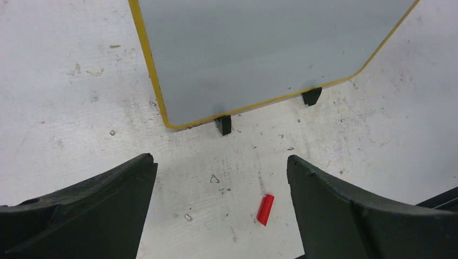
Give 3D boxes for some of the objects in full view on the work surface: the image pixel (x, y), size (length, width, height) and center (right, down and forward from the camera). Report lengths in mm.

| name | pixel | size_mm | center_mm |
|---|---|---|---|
| black plastic clip | [223, 123] | [23, 16, 28] | [-7, -5, 310] |
| black plastic clip | [310, 98] | [22, 15, 32] | [120, -46, 344] |

